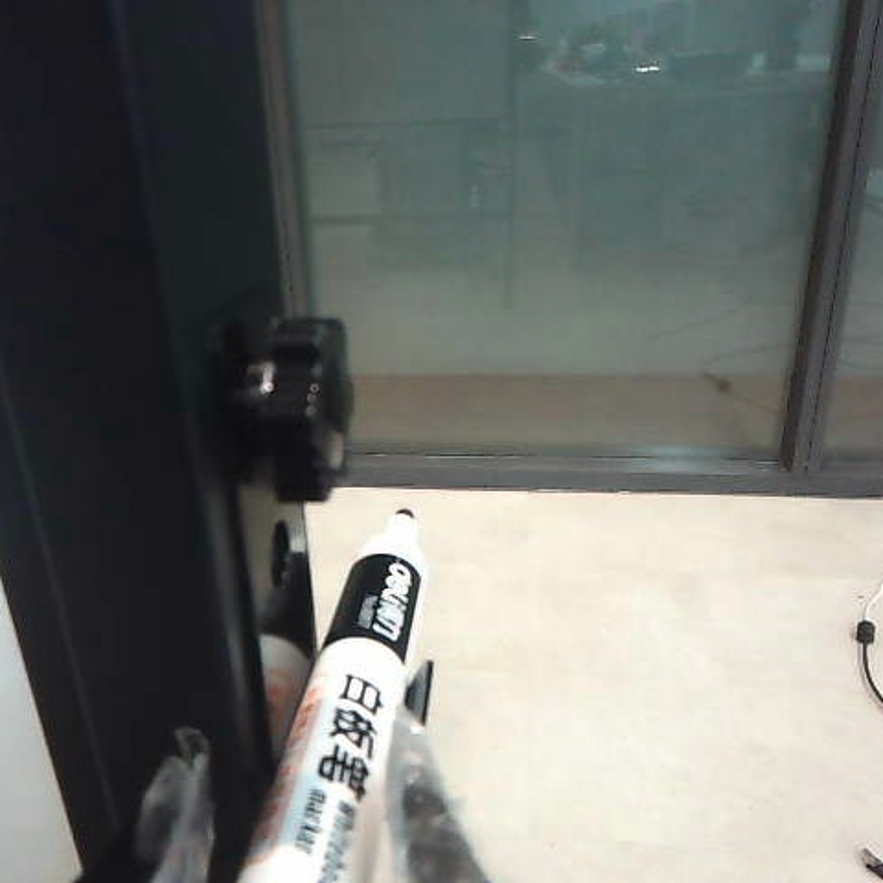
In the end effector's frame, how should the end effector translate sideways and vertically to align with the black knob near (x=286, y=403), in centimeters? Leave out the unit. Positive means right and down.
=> (-0.1, -3.7)
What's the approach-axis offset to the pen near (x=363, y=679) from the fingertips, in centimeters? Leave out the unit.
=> 2.4
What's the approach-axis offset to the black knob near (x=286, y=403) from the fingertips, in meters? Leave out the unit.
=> 0.018
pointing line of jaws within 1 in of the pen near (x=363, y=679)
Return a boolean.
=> True
